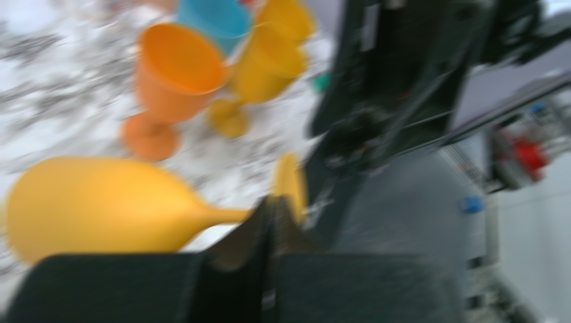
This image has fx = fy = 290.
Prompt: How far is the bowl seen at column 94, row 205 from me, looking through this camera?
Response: Roughly 0.124 m

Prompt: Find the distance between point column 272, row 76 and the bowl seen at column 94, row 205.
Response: Roughly 0.271 m

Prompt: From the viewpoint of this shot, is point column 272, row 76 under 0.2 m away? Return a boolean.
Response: False

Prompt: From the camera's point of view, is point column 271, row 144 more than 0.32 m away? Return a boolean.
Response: True

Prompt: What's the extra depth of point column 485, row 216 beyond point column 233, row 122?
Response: Roughly 0.392 m

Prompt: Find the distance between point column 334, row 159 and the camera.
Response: Roughly 0.587 m

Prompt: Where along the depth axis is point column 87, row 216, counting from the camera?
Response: Roughly 0.123 m

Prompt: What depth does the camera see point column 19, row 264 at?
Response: Roughly 0.280 m

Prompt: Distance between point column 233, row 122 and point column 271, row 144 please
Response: Roughly 0.077 m

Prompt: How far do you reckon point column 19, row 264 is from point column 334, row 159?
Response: Roughly 0.480 m

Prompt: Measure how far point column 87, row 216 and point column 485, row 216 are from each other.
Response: Roughly 1.032 m

